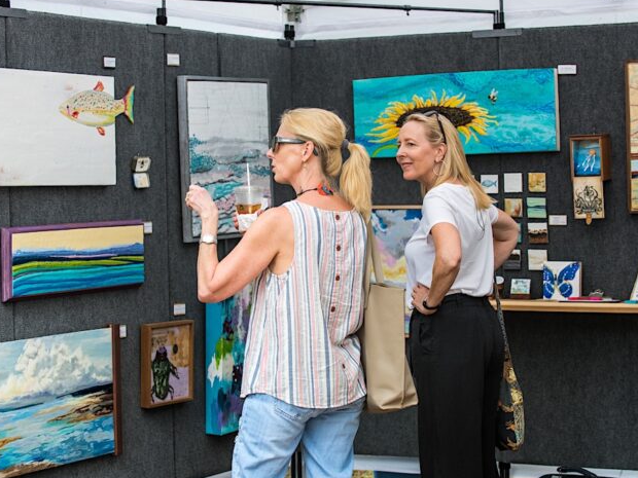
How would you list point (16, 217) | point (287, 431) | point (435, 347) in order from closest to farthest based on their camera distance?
1. point (287, 431)
2. point (435, 347)
3. point (16, 217)

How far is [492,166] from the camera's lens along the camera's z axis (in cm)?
541

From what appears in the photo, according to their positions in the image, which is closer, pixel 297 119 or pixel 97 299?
pixel 297 119

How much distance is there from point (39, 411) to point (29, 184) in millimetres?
938

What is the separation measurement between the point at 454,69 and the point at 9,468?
9.61 ft

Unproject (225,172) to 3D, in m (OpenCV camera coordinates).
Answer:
(-0.45, -0.33, 5.11)

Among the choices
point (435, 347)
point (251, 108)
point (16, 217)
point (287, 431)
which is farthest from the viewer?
point (251, 108)

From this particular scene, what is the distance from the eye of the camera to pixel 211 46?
5144mm

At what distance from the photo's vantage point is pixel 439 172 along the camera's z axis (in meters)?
3.67

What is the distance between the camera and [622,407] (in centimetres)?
528

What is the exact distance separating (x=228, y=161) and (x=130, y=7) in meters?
0.87

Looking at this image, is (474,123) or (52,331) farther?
(474,123)

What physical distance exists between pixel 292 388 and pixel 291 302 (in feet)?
0.75

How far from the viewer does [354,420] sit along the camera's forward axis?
117 inches

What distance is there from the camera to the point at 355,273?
295 centimetres

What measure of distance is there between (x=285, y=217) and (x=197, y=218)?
2.28m

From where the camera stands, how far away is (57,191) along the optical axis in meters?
4.46

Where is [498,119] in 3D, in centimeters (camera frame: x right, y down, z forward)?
(91, -60, 532)

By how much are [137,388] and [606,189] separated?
2482 mm

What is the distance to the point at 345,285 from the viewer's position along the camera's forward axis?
2.92 metres

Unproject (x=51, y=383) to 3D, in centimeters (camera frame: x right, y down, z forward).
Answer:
(-111, 61, 436)

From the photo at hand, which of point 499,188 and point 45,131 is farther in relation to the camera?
point 499,188

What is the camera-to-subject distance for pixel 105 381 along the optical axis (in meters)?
4.59
